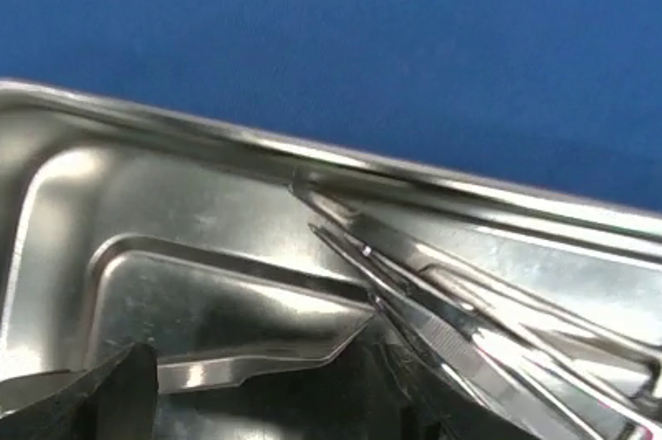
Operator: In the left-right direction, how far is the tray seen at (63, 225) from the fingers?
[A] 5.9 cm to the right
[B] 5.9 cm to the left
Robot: [B] 5.9 cm to the left
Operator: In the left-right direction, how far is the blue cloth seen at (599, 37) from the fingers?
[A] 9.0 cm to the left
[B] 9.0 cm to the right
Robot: [B] 9.0 cm to the right
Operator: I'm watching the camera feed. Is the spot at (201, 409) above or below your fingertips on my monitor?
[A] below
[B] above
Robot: [A] below
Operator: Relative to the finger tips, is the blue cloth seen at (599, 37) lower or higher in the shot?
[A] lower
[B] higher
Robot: [B] higher
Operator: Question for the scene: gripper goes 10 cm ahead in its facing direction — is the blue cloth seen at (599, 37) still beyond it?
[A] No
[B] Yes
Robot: [A] No
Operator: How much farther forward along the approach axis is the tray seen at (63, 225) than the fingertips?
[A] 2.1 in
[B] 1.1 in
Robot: [A] 2.1 in
